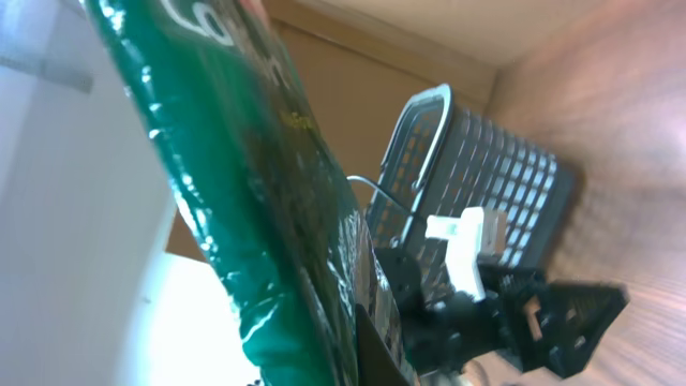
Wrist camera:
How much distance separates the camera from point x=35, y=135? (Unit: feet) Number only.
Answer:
6.8
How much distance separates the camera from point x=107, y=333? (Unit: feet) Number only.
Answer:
7.1
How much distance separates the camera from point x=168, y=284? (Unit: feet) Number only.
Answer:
7.1
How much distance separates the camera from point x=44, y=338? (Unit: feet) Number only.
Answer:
7.0
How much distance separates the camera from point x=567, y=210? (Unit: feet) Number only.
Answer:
2.0
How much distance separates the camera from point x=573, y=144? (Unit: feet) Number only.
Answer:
2.1
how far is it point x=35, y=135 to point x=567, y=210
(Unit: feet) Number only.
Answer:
8.8
